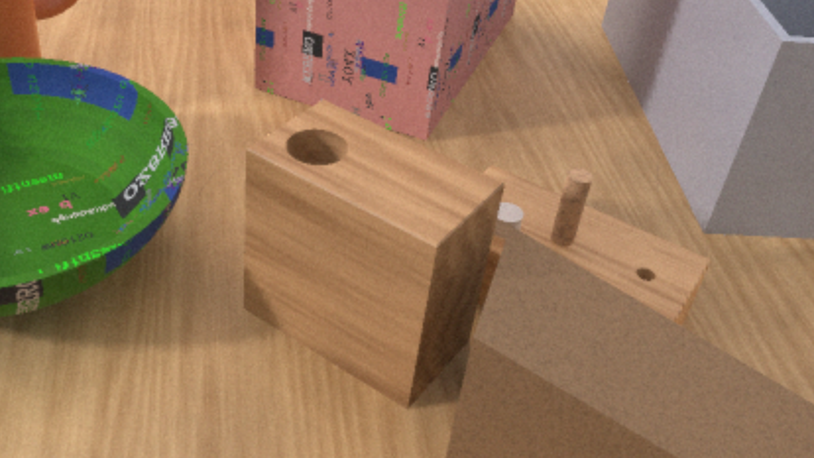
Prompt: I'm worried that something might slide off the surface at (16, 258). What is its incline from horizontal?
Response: About 0°.

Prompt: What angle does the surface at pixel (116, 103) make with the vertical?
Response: About 22°.

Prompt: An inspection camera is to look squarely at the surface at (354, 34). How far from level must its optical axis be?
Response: About 0°.

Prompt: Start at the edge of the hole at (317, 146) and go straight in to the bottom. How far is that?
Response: About 1.1 cm.

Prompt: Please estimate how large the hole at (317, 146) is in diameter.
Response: About 1.8 cm.

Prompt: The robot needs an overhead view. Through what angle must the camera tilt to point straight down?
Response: About 51°.

